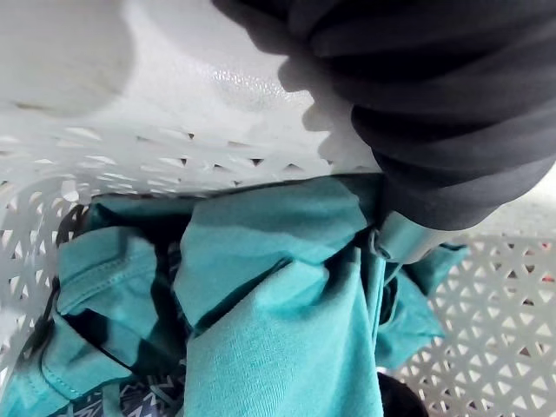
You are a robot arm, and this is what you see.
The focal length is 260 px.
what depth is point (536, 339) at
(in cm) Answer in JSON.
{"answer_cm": 17.4}
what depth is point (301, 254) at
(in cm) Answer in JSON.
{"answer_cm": 9.6}
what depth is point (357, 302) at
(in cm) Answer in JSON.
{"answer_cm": 10.8}
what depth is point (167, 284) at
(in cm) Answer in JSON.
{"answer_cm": 14.9}
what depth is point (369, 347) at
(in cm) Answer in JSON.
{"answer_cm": 11.0}
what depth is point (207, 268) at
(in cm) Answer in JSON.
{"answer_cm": 10.1}
